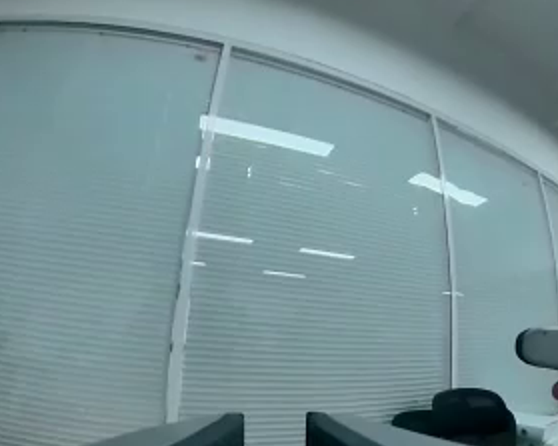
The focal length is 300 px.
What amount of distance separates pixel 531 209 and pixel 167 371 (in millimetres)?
2440

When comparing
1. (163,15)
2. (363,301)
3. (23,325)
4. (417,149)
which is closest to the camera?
(23,325)

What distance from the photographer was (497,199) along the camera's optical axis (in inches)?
65.74

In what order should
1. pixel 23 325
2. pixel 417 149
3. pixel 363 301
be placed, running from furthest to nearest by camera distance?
pixel 417 149 > pixel 363 301 > pixel 23 325

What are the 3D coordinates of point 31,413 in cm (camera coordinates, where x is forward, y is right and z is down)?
(67.6, -79.5, 56.9)

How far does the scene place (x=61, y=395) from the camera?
728 millimetres

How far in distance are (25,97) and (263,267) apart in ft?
3.876

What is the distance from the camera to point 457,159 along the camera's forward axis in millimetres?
1629

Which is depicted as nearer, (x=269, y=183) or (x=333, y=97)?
(x=269, y=183)

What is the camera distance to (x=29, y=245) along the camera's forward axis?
84.4cm

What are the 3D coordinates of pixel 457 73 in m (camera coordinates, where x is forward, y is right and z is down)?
(1.938, 1.266, -1.121)

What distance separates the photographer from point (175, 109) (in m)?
1.166

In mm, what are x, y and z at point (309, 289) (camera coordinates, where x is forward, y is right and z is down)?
(1093, 112, 244)

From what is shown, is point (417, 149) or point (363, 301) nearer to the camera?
point (363, 301)

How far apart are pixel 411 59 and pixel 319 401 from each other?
6.641 ft

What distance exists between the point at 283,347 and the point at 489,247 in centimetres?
132.9

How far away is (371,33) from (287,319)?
177.3 cm

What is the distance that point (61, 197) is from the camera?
3.038 ft

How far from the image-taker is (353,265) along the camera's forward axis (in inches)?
46.62

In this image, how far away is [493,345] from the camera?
4.333 ft

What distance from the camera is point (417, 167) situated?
1485 mm

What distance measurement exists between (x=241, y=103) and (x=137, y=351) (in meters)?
1.042

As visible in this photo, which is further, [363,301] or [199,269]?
[363,301]
